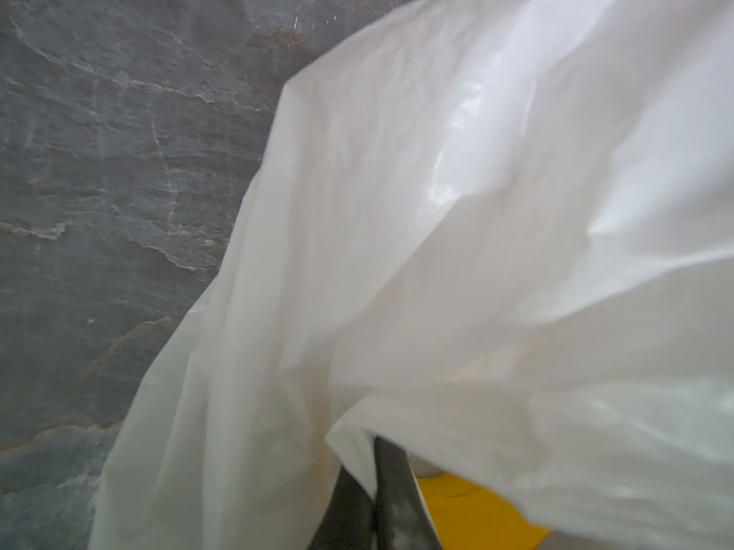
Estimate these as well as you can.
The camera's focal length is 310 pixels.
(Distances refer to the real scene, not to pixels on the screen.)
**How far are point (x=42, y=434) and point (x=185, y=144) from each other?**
about 3.9 inches

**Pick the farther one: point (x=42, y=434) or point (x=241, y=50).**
point (x=241, y=50)

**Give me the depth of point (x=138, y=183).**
about 4.4 inches

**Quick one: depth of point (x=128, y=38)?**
about 4.5 inches

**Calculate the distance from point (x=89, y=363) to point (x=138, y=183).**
about 2.3 inches

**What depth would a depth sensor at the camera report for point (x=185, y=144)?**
about 4.6 inches

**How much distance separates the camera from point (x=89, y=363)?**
about 4.1 inches

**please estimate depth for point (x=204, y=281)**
about 4.6 inches

